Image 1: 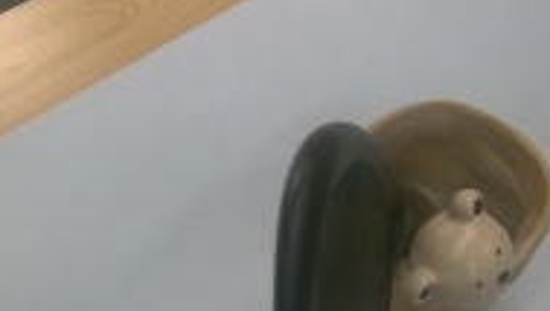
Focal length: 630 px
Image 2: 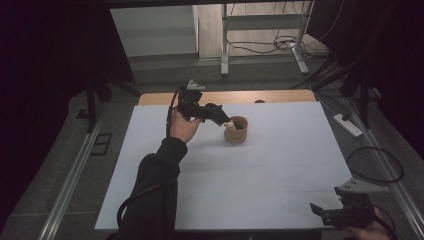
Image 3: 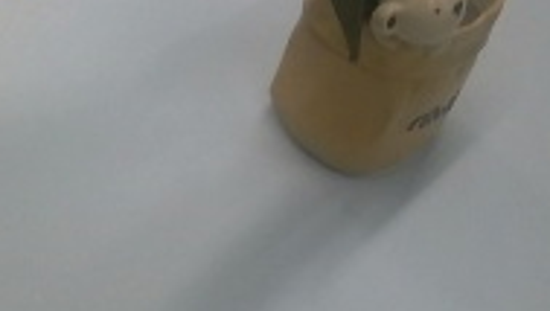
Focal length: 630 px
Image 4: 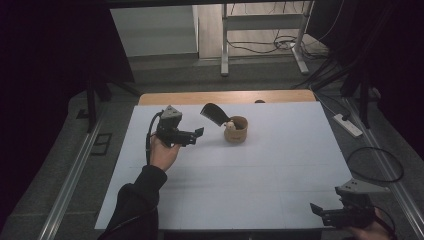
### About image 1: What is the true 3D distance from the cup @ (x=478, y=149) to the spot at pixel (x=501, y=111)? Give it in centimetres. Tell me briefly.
Best guess: 11 cm.

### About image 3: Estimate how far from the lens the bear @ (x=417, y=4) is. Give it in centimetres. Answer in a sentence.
The bear @ (x=417, y=4) sits about 20 cm away.

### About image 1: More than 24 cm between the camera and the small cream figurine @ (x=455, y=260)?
nope

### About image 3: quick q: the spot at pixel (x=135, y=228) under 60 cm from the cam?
yep

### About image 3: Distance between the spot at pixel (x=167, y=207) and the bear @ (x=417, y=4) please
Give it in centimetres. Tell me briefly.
approx 12 cm

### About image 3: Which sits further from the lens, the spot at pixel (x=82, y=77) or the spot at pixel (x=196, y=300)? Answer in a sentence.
The spot at pixel (x=82, y=77) is the more distant one.

